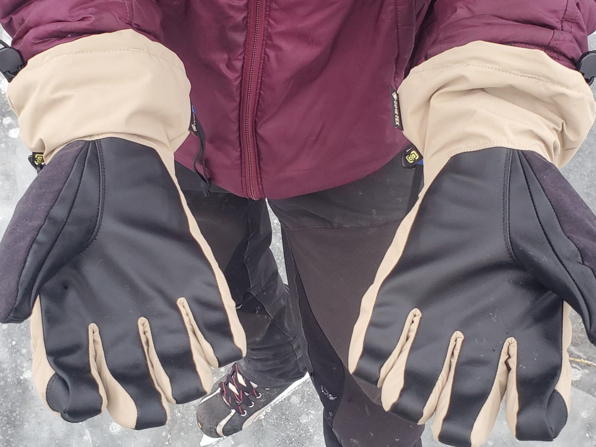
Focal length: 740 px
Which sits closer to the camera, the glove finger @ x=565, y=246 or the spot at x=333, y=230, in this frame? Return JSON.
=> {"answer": "glove finger @ x=565, y=246"}
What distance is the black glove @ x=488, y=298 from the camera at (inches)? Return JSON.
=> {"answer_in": 19.6}
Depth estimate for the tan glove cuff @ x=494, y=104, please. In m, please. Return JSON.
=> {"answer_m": 0.506}
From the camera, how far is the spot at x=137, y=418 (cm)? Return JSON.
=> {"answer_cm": 52.1}
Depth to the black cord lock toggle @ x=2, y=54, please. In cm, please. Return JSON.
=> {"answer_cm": 51.4}
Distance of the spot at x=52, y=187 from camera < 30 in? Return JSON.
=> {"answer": true}
